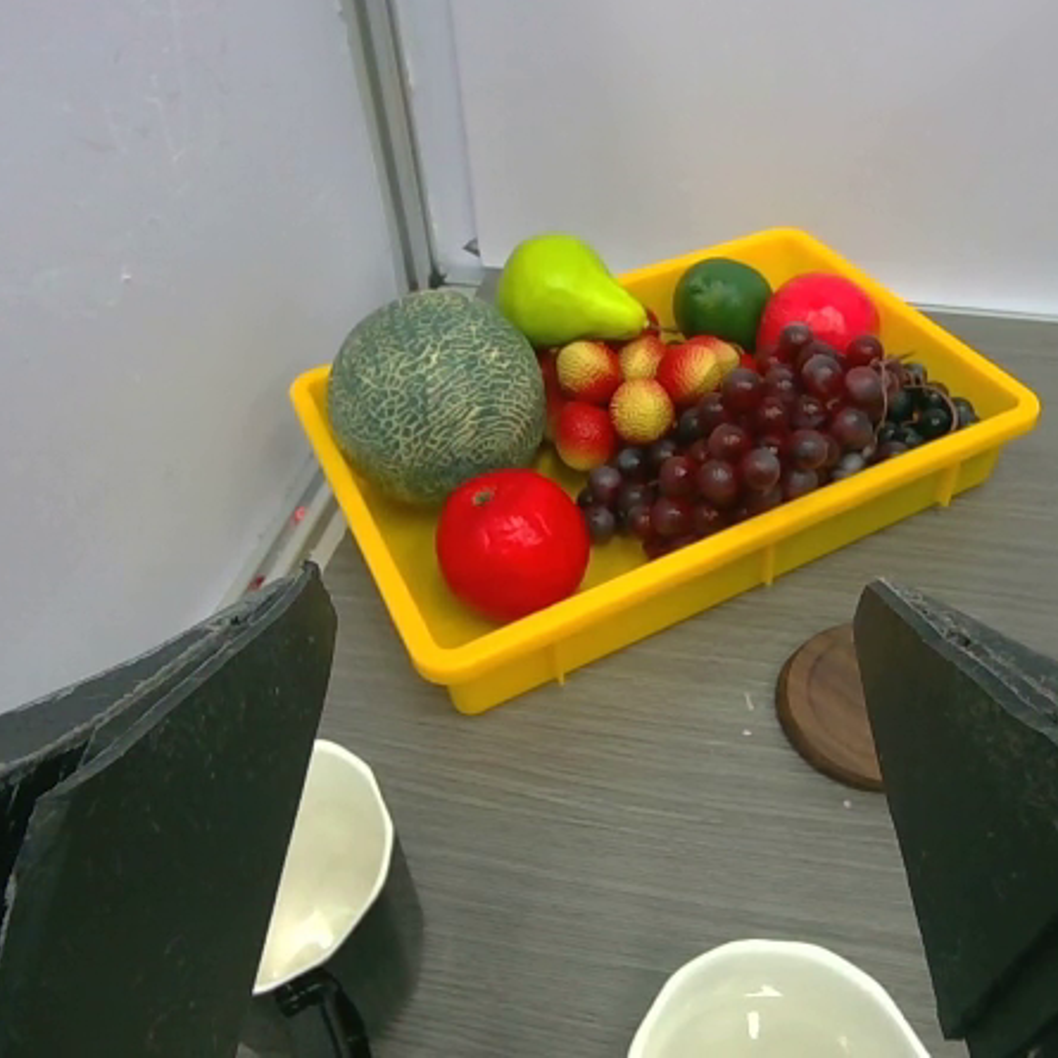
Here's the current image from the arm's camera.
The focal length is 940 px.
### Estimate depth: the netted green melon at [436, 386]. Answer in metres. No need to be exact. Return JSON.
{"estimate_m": 0.47}

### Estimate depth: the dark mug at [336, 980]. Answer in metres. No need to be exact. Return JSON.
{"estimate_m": 0.28}

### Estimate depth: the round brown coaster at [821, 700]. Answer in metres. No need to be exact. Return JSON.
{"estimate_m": 0.44}

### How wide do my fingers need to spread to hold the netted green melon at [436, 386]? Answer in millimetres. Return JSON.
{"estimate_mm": 114}

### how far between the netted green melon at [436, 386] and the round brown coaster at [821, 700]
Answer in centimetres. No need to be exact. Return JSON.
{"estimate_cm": 24}

